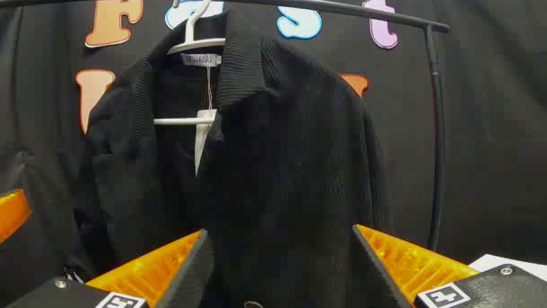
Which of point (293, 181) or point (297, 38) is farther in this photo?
point (297, 38)

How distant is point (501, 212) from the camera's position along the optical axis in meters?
1.033

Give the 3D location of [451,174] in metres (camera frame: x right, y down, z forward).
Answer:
(0.912, 0.164, 1.298)

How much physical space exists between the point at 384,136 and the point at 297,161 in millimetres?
1033

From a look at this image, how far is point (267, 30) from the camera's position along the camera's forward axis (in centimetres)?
102.0

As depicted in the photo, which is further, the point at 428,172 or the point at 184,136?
the point at 428,172

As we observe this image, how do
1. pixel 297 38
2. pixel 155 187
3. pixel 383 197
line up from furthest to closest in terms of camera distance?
pixel 297 38 > pixel 155 187 > pixel 383 197

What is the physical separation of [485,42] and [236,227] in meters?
1.468

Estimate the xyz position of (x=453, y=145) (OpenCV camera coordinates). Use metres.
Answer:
(0.920, -0.005, 1.284)

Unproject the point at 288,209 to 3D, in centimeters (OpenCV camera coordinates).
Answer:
(1.5, 6.2, 27.9)

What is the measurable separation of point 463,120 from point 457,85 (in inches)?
8.28

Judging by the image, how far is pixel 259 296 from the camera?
1.009 ft

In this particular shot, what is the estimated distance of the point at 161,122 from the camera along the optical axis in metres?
0.342

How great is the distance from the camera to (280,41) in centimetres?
27.2

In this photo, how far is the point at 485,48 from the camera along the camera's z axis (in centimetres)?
104.9

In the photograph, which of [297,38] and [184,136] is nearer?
[184,136]

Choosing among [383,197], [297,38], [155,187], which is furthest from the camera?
[297,38]

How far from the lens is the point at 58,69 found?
2.696ft

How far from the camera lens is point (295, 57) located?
0.872 feet

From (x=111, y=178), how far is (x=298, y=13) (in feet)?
3.426

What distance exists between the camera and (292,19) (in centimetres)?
104.2

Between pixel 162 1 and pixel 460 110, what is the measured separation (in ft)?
4.905

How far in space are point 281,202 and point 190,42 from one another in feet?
0.763
